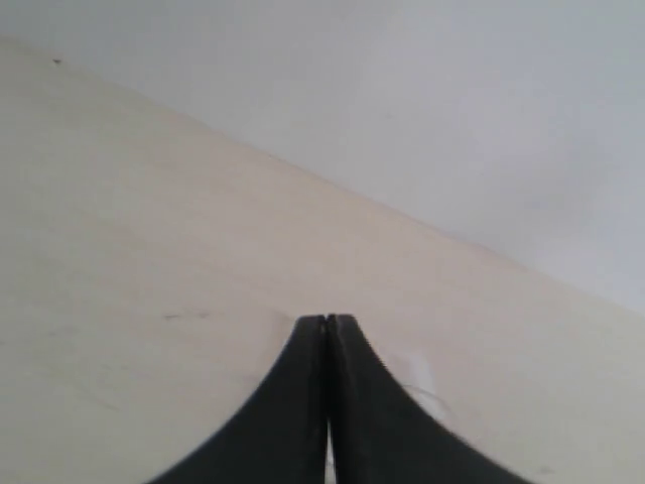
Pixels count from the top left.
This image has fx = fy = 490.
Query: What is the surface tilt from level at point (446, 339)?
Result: 0°.
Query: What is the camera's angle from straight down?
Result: 61°.
